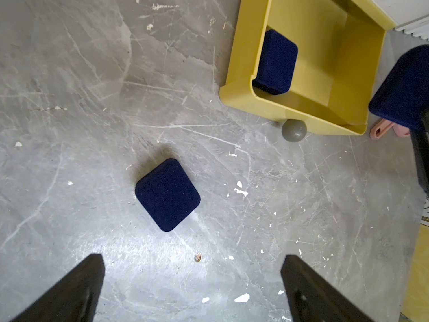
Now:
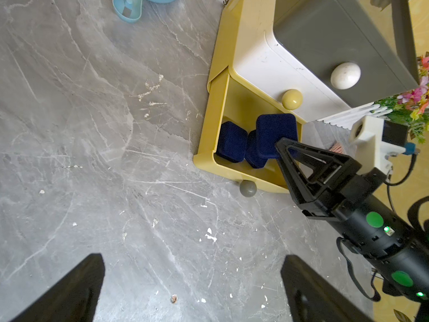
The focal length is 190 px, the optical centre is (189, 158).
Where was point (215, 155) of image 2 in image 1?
[253, 83]
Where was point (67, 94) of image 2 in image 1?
out of view
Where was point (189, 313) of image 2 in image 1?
[215, 270]
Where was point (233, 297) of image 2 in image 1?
[264, 252]
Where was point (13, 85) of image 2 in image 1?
out of view
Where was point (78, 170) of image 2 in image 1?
[62, 114]
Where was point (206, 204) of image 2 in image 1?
[235, 153]
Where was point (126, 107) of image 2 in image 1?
[117, 14]
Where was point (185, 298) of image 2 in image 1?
[210, 256]
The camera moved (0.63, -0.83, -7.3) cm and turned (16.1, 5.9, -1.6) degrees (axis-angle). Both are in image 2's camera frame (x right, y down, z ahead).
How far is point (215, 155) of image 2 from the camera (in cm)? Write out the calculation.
In image 1: (253, 83)
Lens distortion: small, but non-square pixels can throw off triangulation
Estimated depth: about 33.4 cm
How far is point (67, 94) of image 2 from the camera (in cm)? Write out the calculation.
In image 1: out of view, so can't triangulate
Estimated depth: about 24.2 cm
